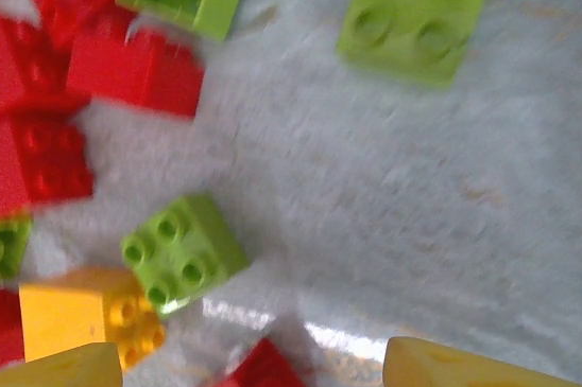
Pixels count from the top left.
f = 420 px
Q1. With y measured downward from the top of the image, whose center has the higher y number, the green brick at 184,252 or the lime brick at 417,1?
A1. The green brick

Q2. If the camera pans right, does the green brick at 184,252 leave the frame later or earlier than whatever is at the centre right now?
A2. Earlier

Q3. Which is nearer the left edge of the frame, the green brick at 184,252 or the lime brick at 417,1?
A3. The green brick

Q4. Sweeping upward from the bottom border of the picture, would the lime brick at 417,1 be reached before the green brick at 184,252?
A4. No

